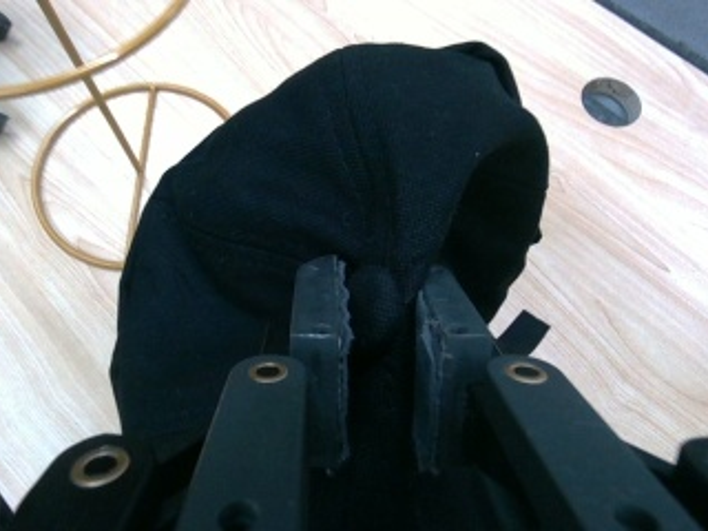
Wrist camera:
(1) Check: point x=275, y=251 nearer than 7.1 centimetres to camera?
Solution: No
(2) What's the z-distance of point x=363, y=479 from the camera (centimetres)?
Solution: 9
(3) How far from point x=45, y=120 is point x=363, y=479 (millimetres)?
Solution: 394
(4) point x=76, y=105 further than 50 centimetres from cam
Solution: No
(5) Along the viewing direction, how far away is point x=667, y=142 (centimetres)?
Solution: 40
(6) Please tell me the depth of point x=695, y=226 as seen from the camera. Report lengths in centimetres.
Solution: 37
